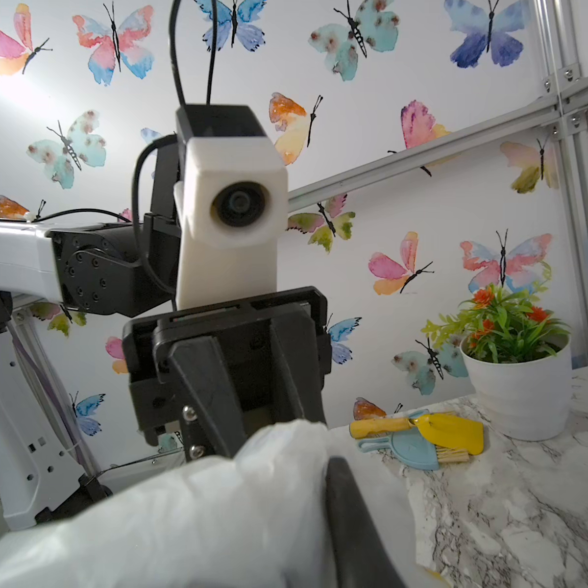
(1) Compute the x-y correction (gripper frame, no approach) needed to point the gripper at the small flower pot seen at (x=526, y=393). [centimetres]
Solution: 27.1 cm to the right; 19.4 cm down
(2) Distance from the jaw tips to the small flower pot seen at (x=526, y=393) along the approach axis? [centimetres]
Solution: Approx. 24.7 cm
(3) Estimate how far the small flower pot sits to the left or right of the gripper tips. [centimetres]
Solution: 27.1 cm to the right
